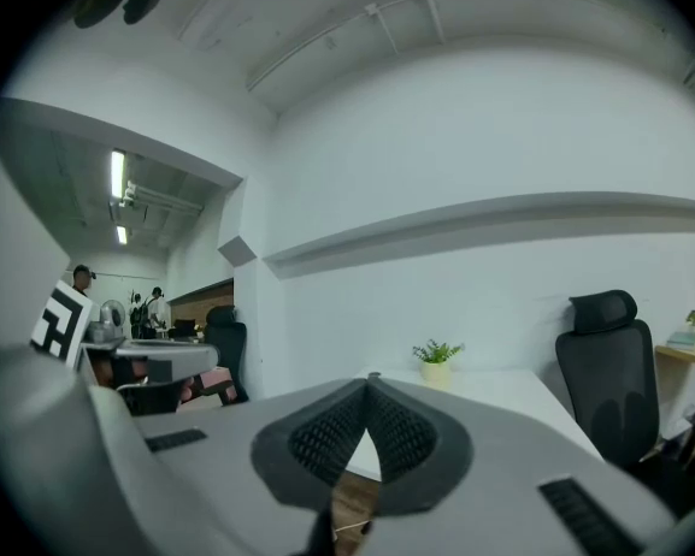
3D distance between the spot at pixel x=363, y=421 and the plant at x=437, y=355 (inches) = 29.3
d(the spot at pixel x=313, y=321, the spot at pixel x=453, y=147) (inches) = 48.8
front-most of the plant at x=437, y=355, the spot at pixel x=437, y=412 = spot at pixel x=437, y=412
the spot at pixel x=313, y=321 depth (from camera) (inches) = 45.5
